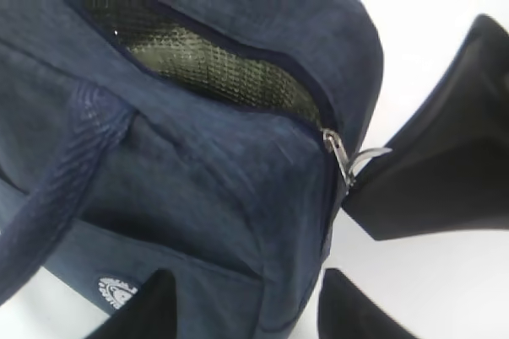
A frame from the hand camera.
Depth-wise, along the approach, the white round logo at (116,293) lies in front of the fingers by 69mm.
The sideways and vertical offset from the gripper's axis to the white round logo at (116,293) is 62mm to the left and 47mm down.
